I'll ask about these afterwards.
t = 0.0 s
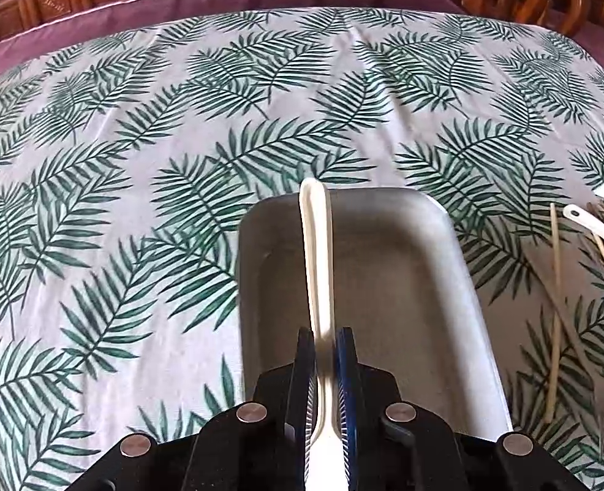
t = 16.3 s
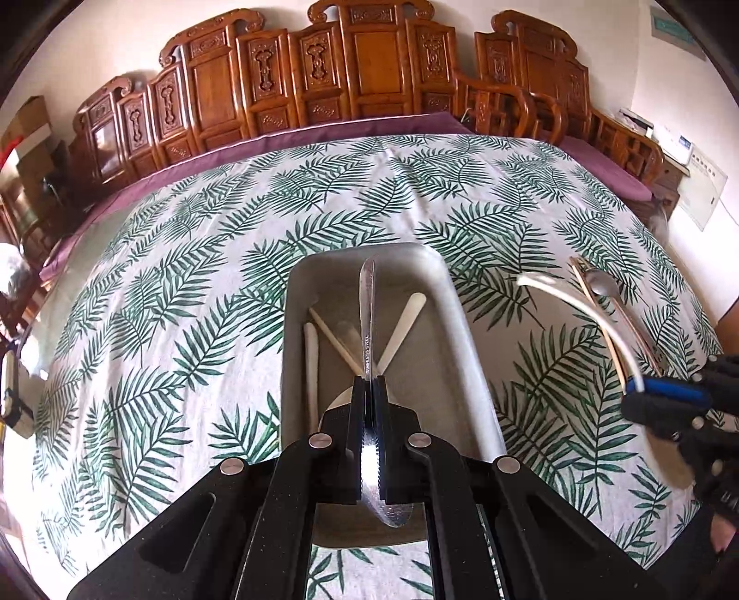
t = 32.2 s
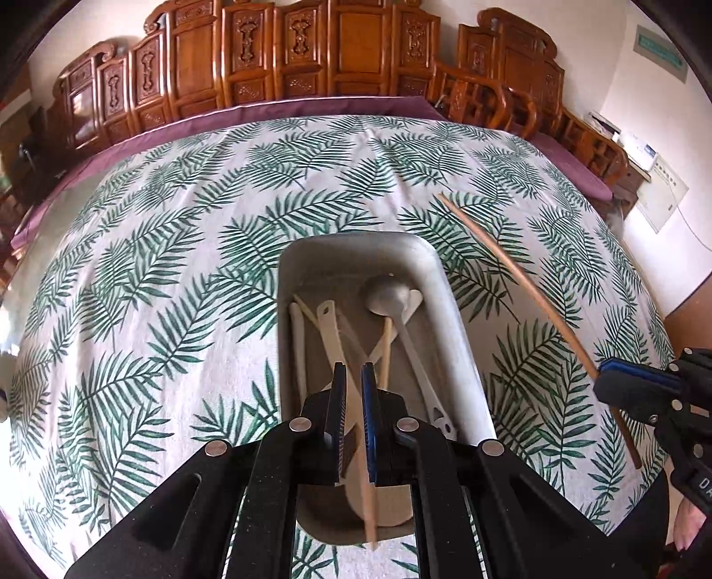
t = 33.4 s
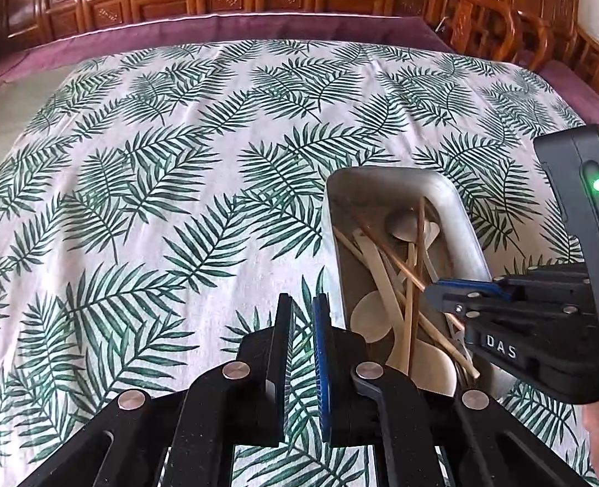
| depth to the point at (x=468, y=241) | 26.4 cm |
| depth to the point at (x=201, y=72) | 49.1 cm |
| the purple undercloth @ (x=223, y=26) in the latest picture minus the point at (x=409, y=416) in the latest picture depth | 83.6 cm |
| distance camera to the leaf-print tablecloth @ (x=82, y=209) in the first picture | 28.3 cm |
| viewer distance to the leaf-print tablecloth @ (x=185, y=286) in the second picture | 29.3 cm |
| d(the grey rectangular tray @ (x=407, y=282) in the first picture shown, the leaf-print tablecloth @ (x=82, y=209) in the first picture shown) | 26.7 cm |
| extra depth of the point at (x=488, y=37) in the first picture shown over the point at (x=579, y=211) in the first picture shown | 21.3 cm |
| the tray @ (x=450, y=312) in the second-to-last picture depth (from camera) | 18.9 cm |
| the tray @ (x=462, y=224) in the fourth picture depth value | 27.2 cm |
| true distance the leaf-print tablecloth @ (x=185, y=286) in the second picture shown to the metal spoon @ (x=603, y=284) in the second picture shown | 51.0 cm |
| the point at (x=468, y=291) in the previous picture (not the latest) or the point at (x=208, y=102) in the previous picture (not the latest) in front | The point at (x=468, y=291) in the previous picture (not the latest) |
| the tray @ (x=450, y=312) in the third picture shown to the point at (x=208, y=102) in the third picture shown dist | 127.4 cm |
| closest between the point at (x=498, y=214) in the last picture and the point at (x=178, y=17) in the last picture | The point at (x=498, y=214) in the last picture |
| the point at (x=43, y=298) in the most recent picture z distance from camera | 25.4 cm |
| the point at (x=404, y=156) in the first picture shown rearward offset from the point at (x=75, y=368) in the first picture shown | 10.4 cm |
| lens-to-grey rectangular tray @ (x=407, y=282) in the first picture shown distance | 24.3 cm |
